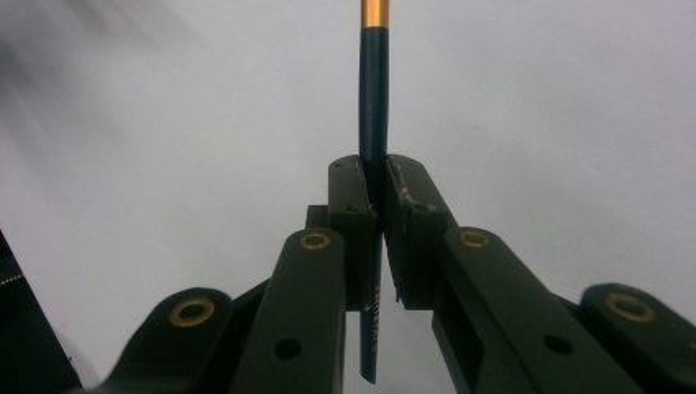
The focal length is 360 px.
Estimate the camera's range to point <199, 178>.
20.4 cm

If you measured from the camera, would point <22, 64> or point <519, 286> be closer?
Point <519, 286>

How far would I have to move to get from the pencil at <373, 105> to point <119, 104> in a straight line?
22.5 cm

Let me check the distance from point <199, 178> to point <22, 64>.
21.0 cm

Along the viewing direction, how far away is the pencil at <373, 105>?
8.6 cm

Need depth of point <119, 104> from the camera.
23.9 cm

Estimate the true distance between point <519, 286> and point <247, 265>.
14.8 cm

How far is point <219, 58> from me, looking through this camera?
22.4 cm

